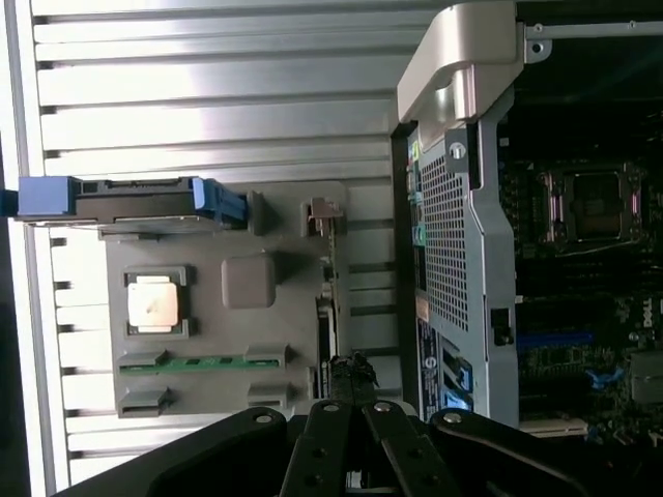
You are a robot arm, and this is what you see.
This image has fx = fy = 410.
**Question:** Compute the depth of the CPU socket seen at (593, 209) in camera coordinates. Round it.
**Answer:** 36 centimetres

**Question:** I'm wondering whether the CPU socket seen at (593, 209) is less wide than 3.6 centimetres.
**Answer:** Nope

